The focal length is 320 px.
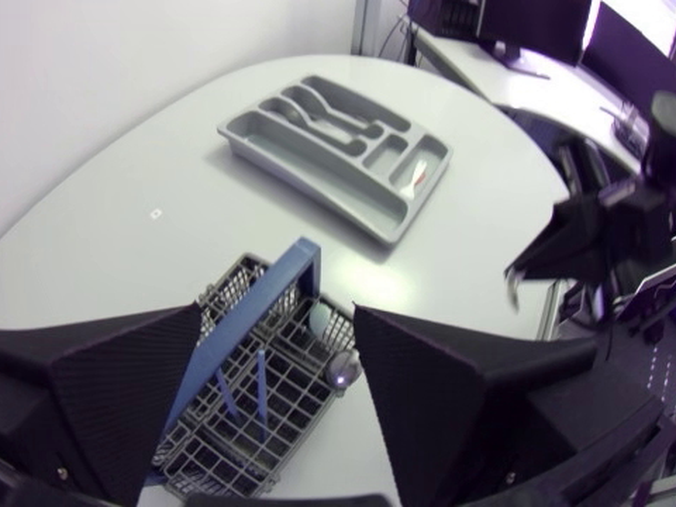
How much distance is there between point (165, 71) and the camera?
22.16 inches

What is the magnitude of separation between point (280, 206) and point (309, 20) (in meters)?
0.811

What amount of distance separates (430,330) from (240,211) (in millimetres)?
447

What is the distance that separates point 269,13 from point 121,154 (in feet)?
1.947

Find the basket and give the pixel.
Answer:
(272, 402)

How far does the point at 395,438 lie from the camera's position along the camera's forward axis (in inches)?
2.97

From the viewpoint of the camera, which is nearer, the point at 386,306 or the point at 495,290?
the point at 386,306

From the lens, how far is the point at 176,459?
0.196 meters

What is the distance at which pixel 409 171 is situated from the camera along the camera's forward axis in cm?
56.5

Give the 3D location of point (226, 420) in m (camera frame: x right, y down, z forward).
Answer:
(-0.084, 0.137, 0.221)

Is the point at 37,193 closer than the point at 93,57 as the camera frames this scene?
No

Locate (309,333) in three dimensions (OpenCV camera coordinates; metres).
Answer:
(-0.024, 0.069, 0.269)

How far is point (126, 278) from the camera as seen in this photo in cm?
38.8

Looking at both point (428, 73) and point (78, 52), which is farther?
point (428, 73)

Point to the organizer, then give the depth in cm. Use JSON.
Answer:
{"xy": [258, 134], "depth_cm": 56.5}

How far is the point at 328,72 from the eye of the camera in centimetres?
74.8

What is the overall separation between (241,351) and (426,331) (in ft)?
0.722

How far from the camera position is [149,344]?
68mm

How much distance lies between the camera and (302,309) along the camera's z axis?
28.0 cm
